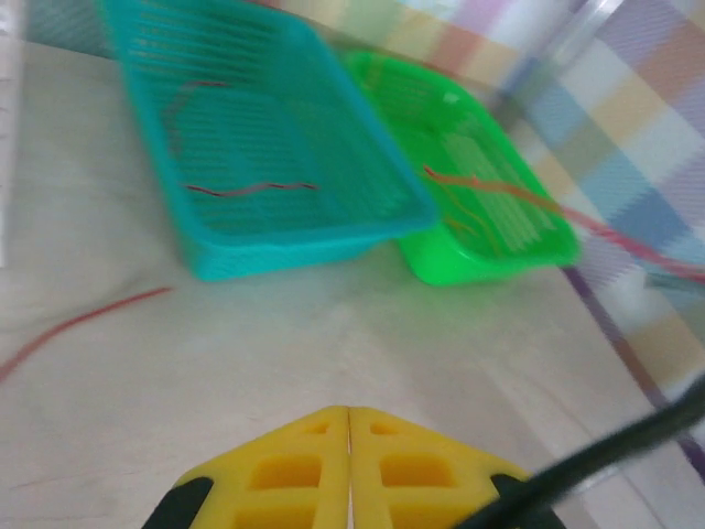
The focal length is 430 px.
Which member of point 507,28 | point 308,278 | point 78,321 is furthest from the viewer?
point 507,28

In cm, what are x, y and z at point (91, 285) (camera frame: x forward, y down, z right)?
(34.3, 1.6, -20.3)

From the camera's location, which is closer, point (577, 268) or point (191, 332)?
point (191, 332)

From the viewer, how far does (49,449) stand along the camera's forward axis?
270 millimetres

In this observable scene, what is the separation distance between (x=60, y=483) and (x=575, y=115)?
2.873 feet

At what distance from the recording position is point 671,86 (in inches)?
25.67

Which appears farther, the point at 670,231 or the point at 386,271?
the point at 670,231

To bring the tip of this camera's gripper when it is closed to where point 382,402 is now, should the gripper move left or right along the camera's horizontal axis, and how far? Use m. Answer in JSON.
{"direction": "right", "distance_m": 0.034}

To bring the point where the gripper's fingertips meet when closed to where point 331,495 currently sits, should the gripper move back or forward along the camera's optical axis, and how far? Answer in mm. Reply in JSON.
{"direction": "back", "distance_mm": 34}

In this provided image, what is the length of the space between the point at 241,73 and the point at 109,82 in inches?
6.40

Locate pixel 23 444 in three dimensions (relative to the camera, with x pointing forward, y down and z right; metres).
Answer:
(0.266, 0.111, -0.201)

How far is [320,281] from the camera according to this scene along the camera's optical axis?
456mm

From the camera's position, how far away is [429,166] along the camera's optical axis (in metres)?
0.698

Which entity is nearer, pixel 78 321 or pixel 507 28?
pixel 78 321

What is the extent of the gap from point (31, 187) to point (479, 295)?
1.646 ft

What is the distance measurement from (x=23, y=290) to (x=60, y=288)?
0.89 inches

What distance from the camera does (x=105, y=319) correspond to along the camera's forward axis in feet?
1.091

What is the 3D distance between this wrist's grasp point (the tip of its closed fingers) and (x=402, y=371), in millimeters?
357

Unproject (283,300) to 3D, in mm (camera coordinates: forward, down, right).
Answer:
(421, 33, -61)

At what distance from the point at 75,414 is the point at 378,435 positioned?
291 mm

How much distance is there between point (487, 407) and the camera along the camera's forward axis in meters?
0.463

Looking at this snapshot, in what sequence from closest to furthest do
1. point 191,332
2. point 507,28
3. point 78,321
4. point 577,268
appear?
point 78,321, point 191,332, point 507,28, point 577,268

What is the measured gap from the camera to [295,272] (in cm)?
44.8

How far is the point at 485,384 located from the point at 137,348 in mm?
357

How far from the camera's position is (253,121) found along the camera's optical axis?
55.4cm

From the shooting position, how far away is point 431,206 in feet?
1.445

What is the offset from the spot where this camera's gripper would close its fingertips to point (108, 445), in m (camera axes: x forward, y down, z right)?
(0.193, 0.085, -0.160)
